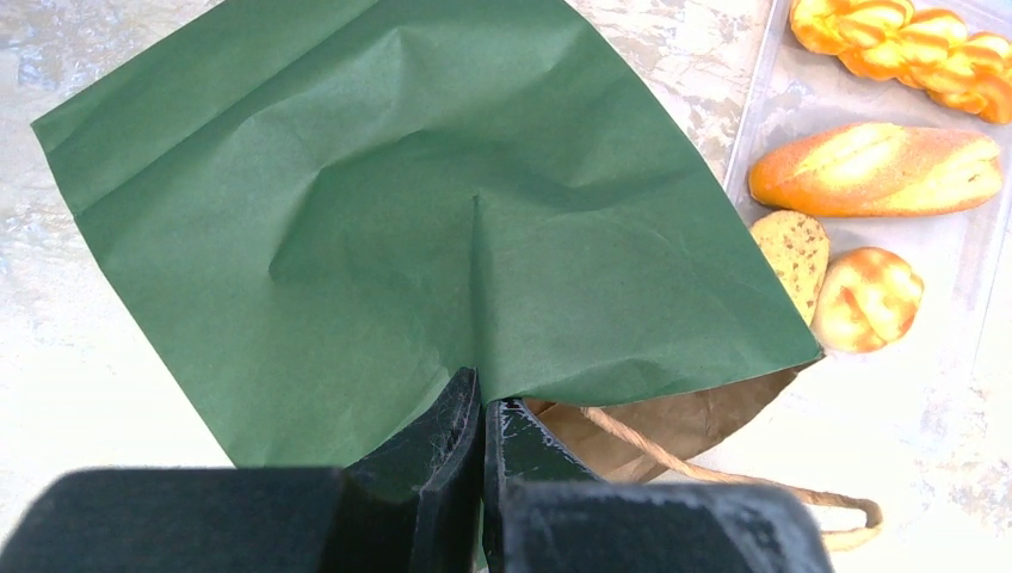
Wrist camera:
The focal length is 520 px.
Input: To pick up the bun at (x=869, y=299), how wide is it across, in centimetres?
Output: ~6.4 centimetres
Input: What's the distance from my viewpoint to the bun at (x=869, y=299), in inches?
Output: ~14.1 inches
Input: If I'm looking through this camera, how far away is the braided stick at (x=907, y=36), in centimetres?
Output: ~38.4 centimetres
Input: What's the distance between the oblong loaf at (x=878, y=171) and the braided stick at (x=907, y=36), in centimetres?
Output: ~12.3 centimetres
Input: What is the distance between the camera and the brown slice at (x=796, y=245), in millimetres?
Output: ~370 millimetres
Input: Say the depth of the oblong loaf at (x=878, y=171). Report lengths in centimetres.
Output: ~35.1 centimetres
